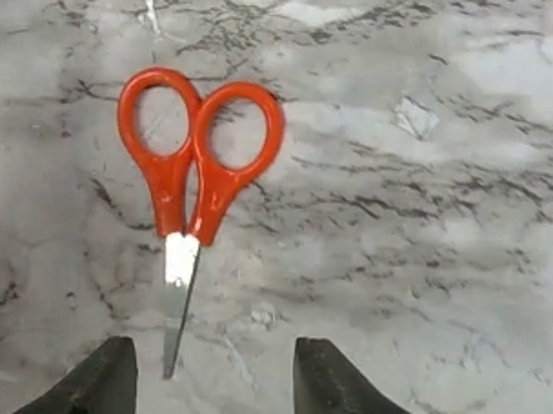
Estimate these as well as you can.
Question: What distance is the spot at pixel <24, 2> from the camera at?
Answer: Close to 20.2 cm.

Question: What's the range from the camera to the spot at pixel <33, 51>?
Answer: That's 20.4 cm.

Question: Say the depth of the spot at pixel <202, 320>.
Answer: 21.0 cm from the camera.

Question: How far from the camera would you say the spot at pixel <395, 231> is?
Answer: The camera is 19.4 cm from the spot at pixel <395, 231>.

Question: How far off is the spot at pixel <153, 215> from whoever took this picture?
Answer: Depth: 20.7 cm.

Question: the depth at the spot at pixel <191, 15>?
Answer: The camera is 19.4 cm from the spot at pixel <191, 15>.

